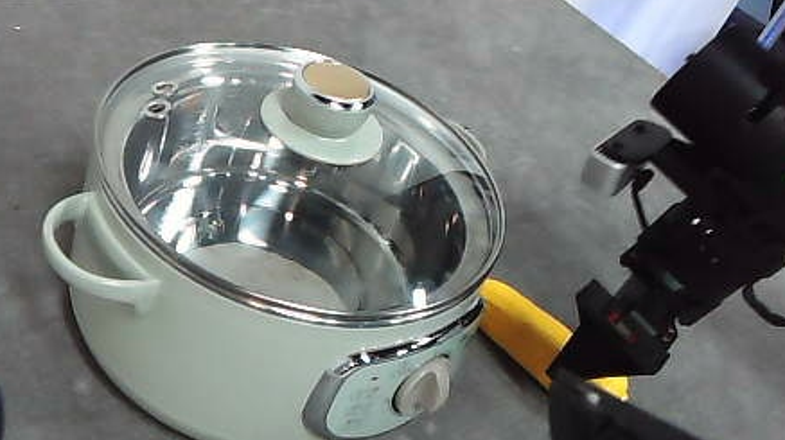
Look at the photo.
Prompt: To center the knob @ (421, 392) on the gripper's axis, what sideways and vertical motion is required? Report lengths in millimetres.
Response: right 76, then down 155

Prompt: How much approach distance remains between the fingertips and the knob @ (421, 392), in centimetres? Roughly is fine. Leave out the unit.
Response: 26

